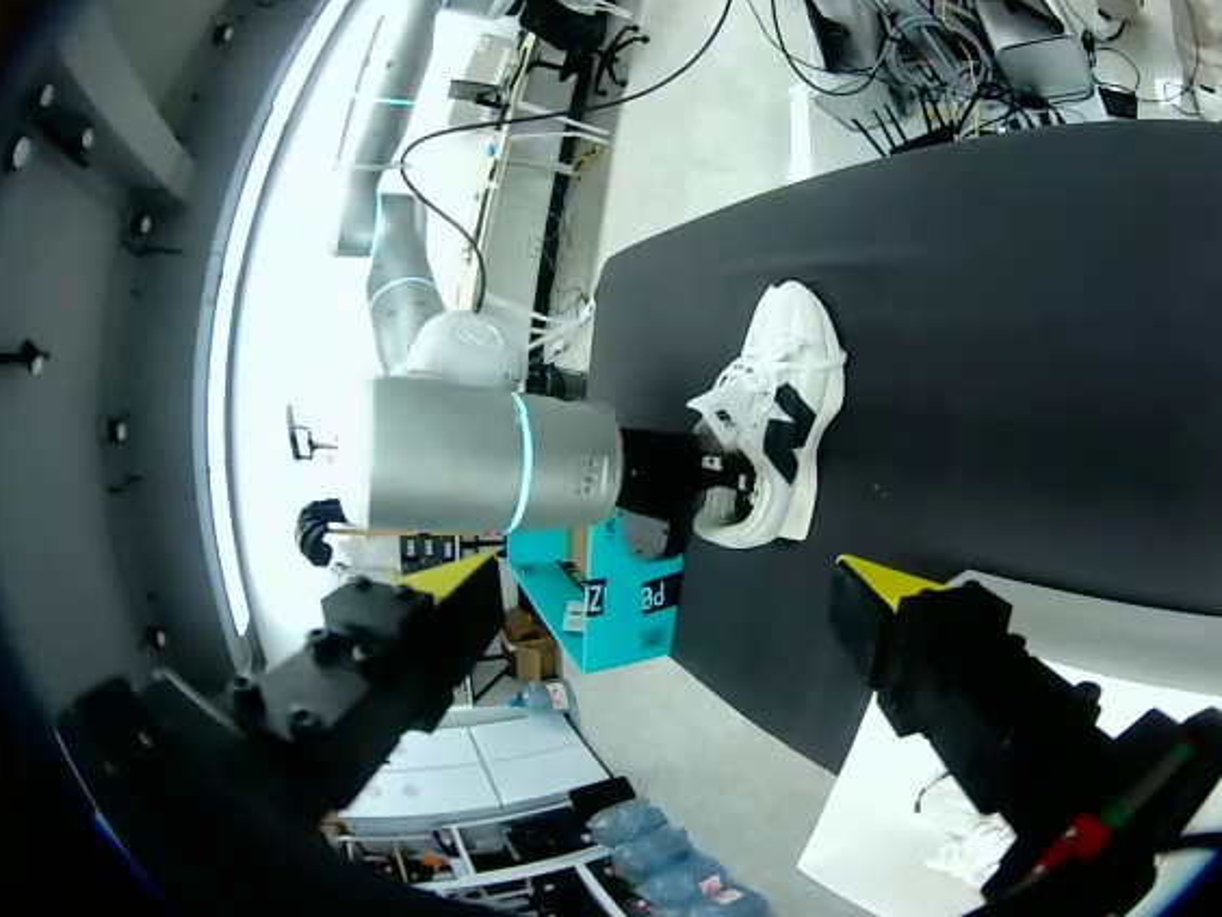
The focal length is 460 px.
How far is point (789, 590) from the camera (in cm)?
48.7
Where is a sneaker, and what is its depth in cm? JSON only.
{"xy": [768, 408], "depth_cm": 43.6}
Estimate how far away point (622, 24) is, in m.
2.86
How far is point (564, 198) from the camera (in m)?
3.46
